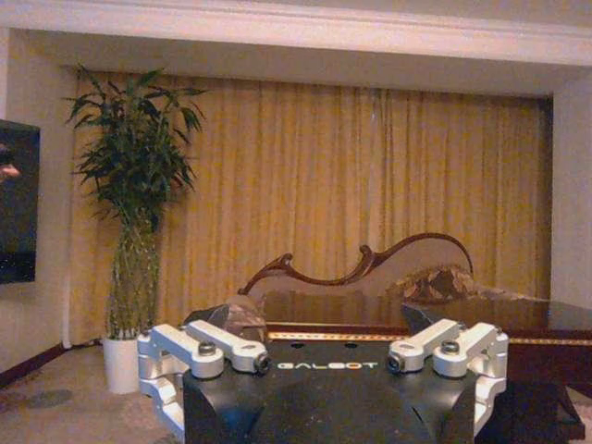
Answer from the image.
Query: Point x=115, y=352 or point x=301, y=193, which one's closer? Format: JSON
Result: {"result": "point x=115, y=352"}
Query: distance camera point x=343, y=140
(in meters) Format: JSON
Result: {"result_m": 3.17}
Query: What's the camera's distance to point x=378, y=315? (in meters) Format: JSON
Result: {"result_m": 1.12}
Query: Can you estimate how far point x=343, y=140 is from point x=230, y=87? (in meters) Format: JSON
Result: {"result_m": 1.07}
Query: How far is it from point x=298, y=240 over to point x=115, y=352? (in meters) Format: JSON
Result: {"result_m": 1.59}
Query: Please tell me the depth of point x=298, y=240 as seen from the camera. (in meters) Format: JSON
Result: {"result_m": 3.14}
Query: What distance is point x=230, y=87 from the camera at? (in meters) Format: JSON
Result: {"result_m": 3.12}
